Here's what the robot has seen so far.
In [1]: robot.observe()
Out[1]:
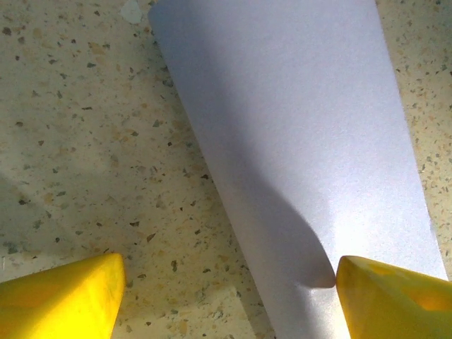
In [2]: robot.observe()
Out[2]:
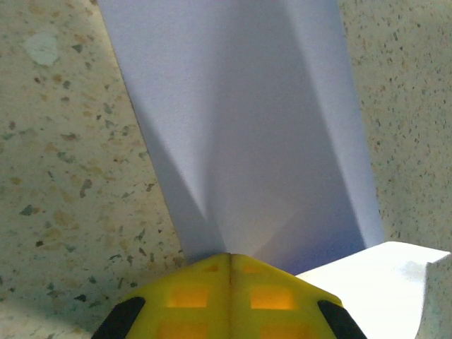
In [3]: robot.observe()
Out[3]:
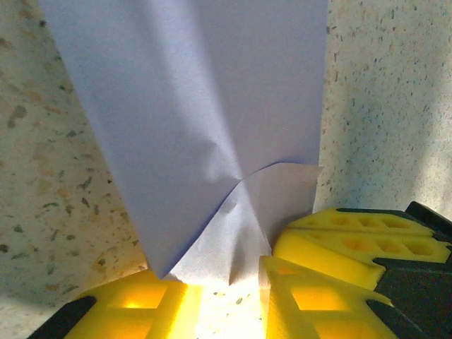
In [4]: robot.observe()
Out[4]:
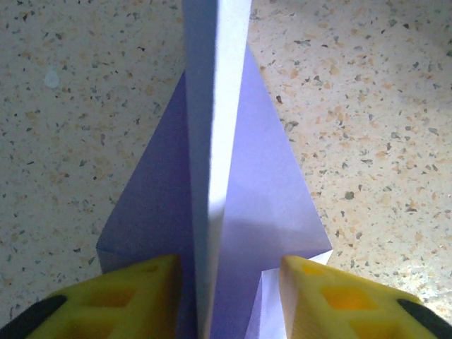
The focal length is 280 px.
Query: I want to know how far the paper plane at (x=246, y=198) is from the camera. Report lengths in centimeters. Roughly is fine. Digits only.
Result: 10
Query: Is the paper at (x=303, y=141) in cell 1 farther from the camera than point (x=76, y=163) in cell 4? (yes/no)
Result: No
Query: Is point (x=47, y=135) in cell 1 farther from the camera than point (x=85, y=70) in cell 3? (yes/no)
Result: Yes
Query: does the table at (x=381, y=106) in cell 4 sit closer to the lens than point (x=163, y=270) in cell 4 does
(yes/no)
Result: No
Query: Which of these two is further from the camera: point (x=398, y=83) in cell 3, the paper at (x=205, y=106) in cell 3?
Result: point (x=398, y=83) in cell 3
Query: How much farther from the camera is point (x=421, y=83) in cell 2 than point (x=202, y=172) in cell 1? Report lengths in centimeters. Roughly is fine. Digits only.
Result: 6
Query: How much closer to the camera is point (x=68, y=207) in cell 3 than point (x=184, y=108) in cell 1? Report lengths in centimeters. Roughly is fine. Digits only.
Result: 3
